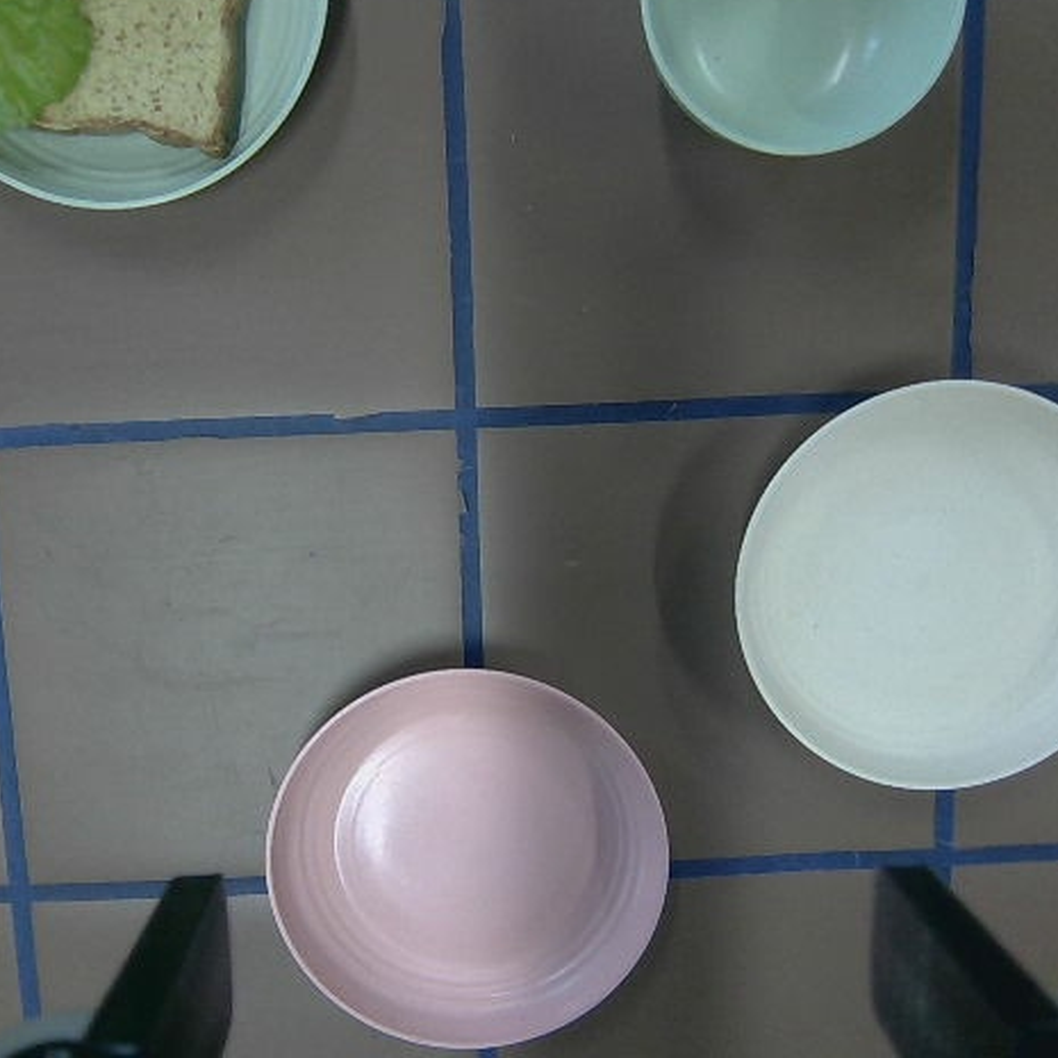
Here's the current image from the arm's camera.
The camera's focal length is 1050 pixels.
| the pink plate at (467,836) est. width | 20.0 cm |
